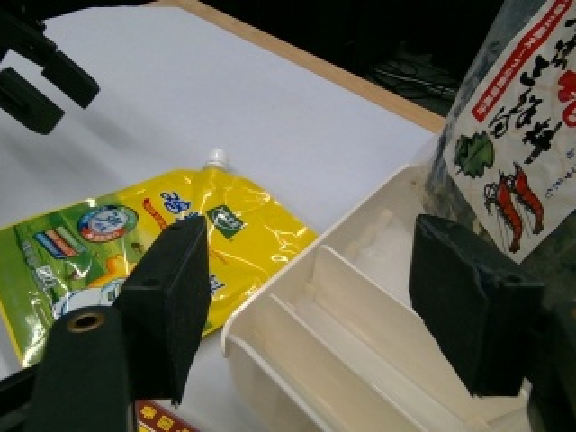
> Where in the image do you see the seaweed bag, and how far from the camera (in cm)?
(560, 135), 18 centimetres
